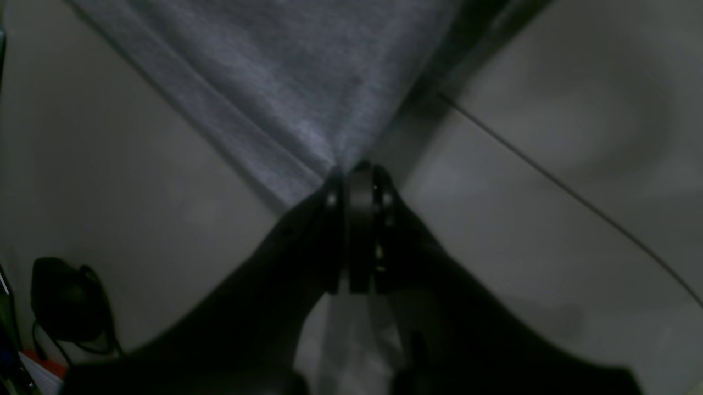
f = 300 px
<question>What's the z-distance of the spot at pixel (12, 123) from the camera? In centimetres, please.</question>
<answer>22.9 centimetres</answer>
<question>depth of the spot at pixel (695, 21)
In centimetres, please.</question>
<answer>8.8 centimetres</answer>
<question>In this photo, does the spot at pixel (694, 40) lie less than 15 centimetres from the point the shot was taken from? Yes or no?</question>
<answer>Yes</answer>
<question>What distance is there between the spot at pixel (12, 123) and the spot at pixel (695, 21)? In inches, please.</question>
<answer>15.8 inches</answer>
